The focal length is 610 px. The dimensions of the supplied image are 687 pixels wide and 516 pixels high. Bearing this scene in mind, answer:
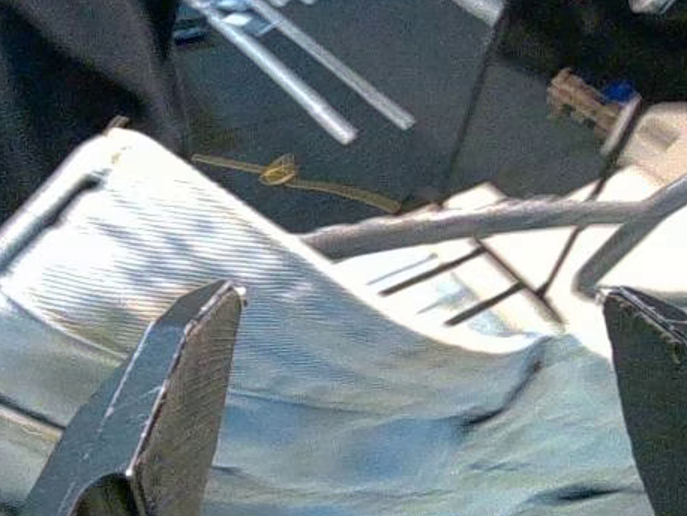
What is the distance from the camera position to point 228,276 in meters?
0.11

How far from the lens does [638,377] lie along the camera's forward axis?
0.318 feet

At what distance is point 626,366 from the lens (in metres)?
0.10

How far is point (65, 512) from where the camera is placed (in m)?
0.07

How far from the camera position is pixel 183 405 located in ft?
0.27

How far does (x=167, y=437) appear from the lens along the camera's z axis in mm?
77

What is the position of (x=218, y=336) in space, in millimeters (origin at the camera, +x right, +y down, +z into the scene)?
(-19, 12, 98)

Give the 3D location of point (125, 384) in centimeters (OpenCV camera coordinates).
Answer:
(-2.8, 1.6, 8.1)

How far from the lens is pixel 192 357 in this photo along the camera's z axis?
0.09m

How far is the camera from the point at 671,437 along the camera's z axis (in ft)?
0.28

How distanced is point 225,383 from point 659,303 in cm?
7.2

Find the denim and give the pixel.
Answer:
(318, 462)
